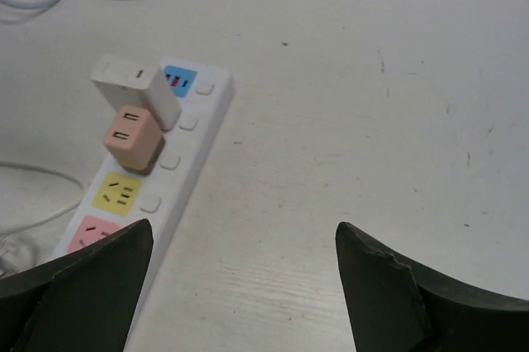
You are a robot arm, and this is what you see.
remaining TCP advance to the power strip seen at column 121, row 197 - 9.7 cm
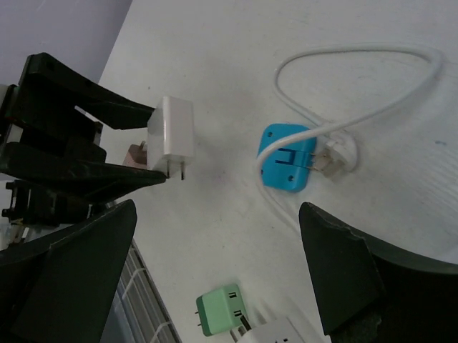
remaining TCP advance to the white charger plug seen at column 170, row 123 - 10.0 cm
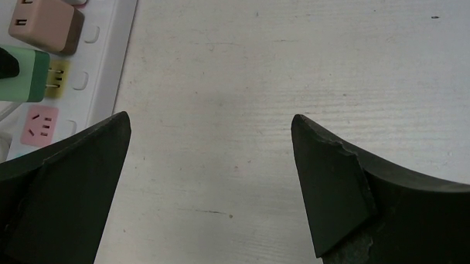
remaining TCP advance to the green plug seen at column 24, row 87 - 5.7 cm
